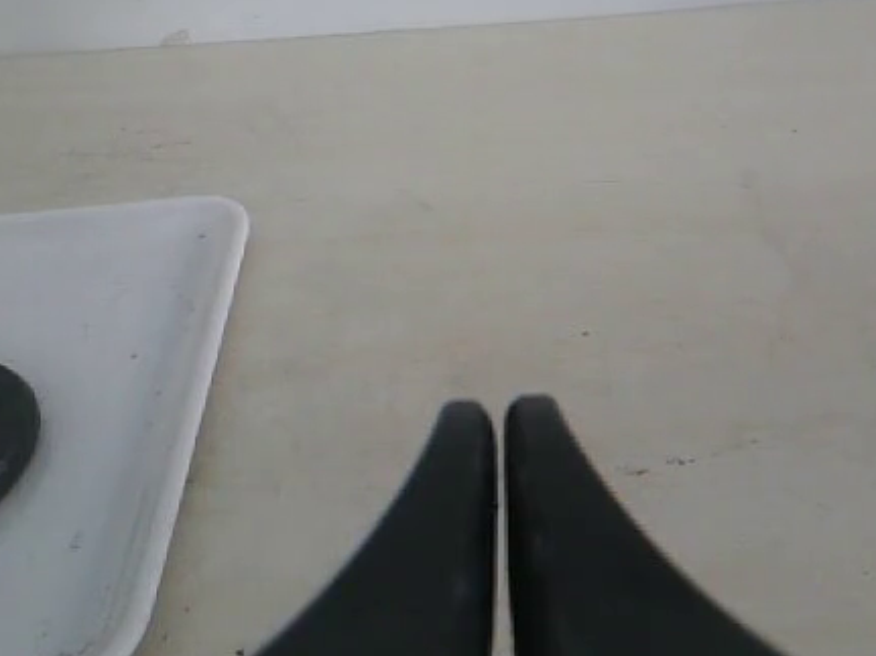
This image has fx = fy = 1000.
Q1. Question for the scene: gripper goes 0.3 metres ahead in its facing direction — is the white tray at [5, 626] still beyond it?
A1. No

Q2. How far do the fingertips need to slide left or right to match up with the white tray at [5, 626]?
A2. Left: 0.150 metres

Q3. Estimate the vertical offset, in the end effector's frame, from the end-effector axis to the white tray at [5, 626].
A3. Down: 0.160 metres

